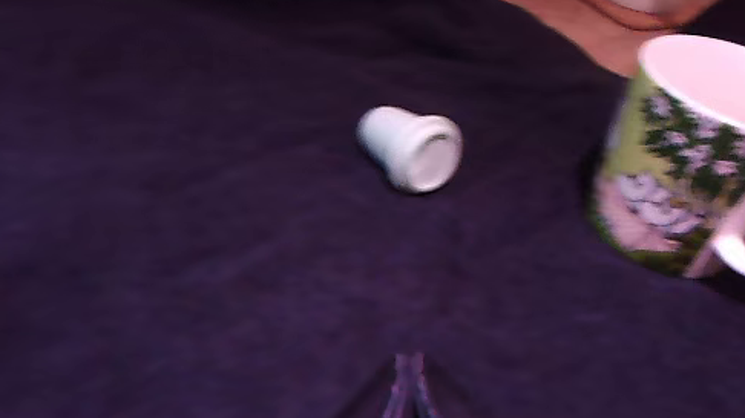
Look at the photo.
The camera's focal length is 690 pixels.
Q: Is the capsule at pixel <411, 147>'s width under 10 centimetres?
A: Yes
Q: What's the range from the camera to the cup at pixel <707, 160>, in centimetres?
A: Roughly 27 centimetres.
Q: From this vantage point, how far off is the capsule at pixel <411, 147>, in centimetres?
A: Its depth is about 30 centimetres.
